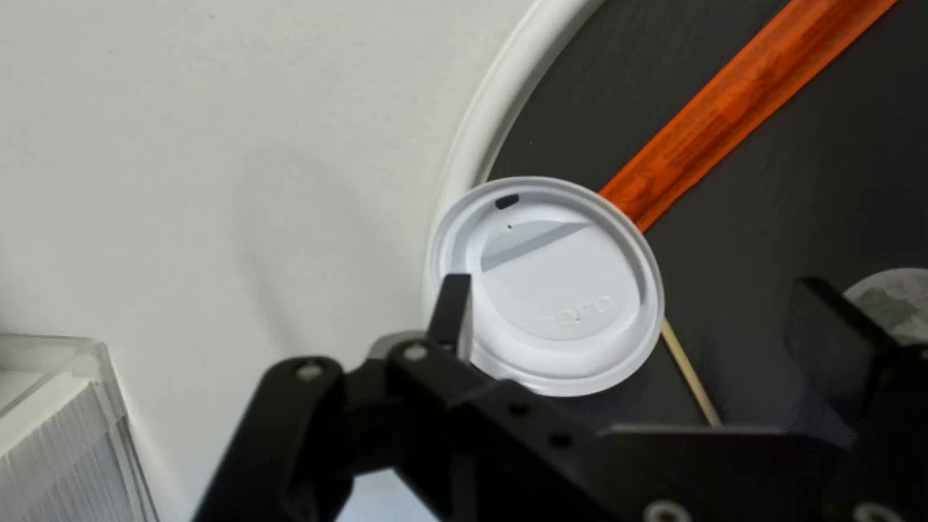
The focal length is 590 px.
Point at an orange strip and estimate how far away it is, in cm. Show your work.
Position in the image: (742, 91)
Endpoints: (753, 37), (800, 89)
Size in the image = sqrt((800 - 753)^2 + (89 - 37)^2) = 70 px
True size: about 2.6 cm
Depth = focal length * true size / size in the image = 590 * 2.6 / 70 = 21.9 cm
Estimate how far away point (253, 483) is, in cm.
8.1
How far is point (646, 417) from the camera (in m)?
0.27
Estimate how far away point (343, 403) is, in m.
0.11
